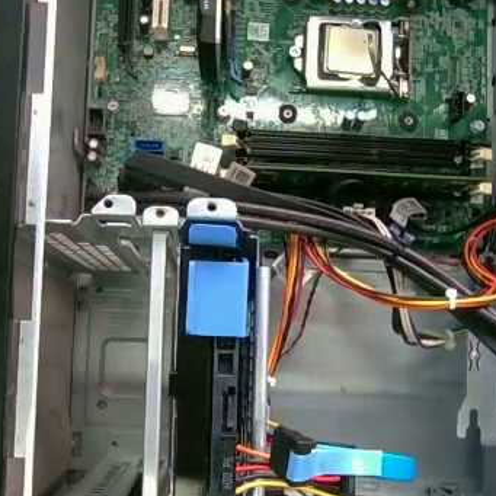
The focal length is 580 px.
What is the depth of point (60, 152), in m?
0.30
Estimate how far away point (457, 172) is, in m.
0.34
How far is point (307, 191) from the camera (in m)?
0.33
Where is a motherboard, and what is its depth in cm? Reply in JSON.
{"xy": [333, 79], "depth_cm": 34.6}
